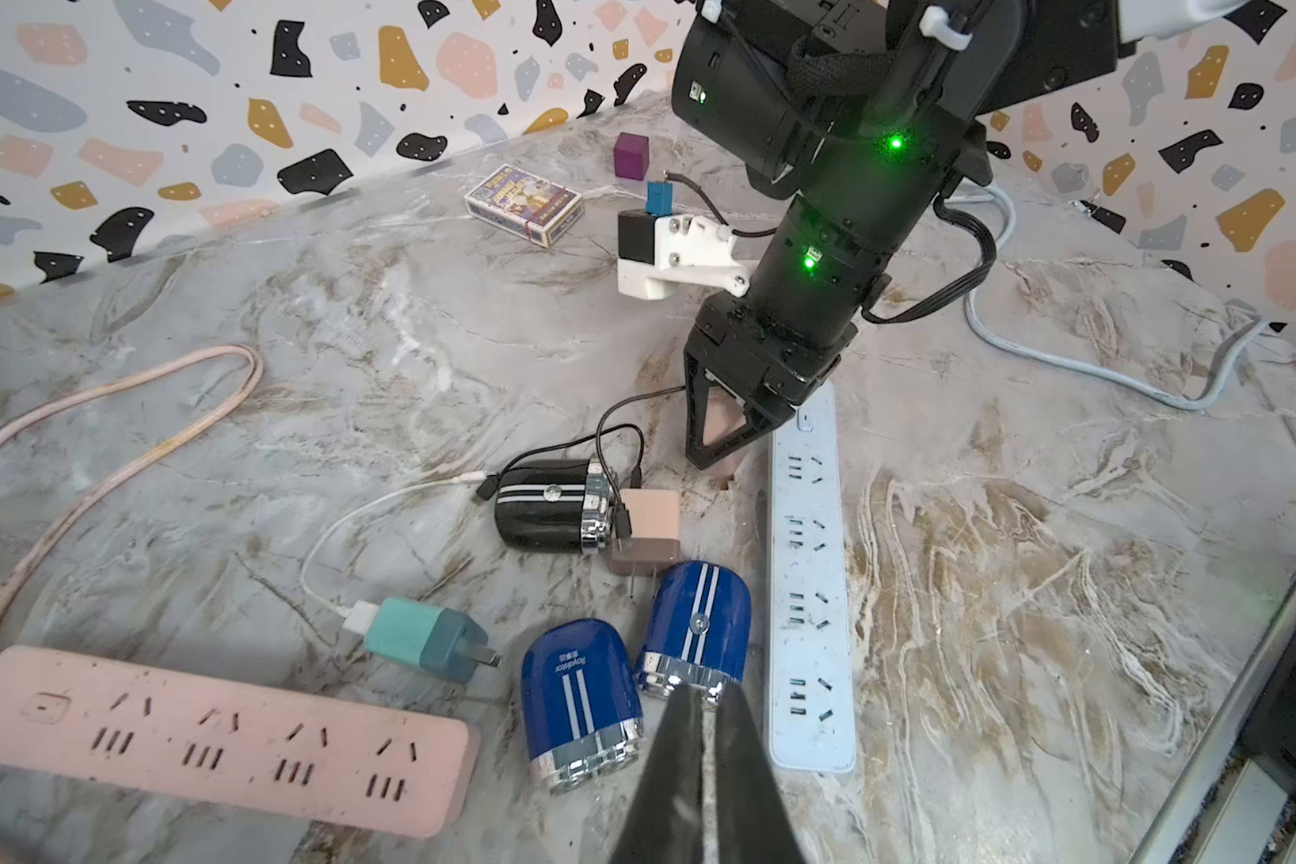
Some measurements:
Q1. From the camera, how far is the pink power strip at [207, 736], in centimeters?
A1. 24.1cm

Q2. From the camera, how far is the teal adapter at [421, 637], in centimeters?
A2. 26.3cm

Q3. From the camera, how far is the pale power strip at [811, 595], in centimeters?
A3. 30.2cm

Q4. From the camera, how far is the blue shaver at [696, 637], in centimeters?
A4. 28.1cm

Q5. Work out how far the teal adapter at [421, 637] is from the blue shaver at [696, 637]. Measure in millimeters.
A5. 137mm

